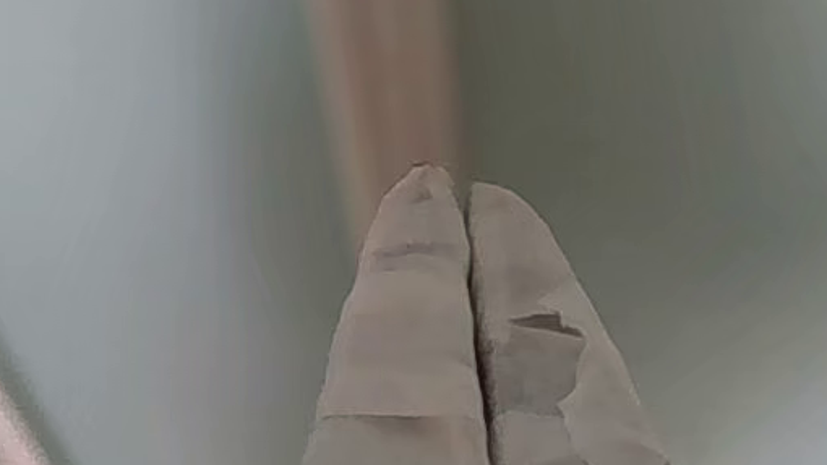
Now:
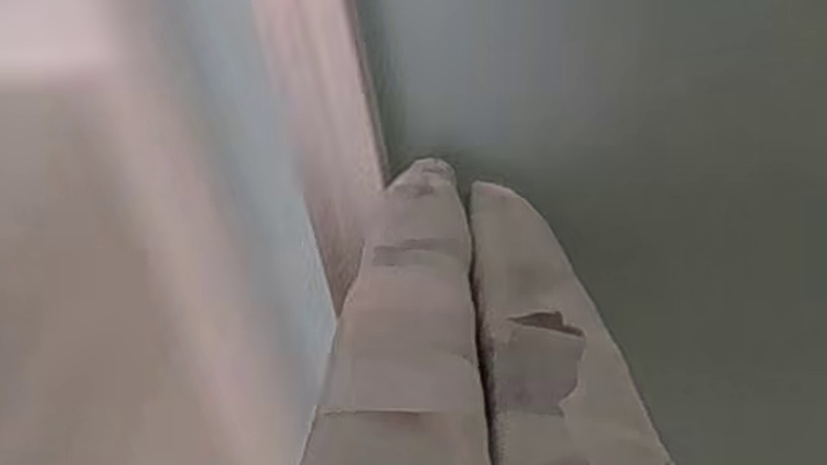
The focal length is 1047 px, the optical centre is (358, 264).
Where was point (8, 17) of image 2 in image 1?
out of view
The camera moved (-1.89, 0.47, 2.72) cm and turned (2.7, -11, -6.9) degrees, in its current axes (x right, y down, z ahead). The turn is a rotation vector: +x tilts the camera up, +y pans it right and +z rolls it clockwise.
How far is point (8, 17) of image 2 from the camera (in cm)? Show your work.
In image 1: out of view, so can't triangulate
Depth ≈ 83.7 cm
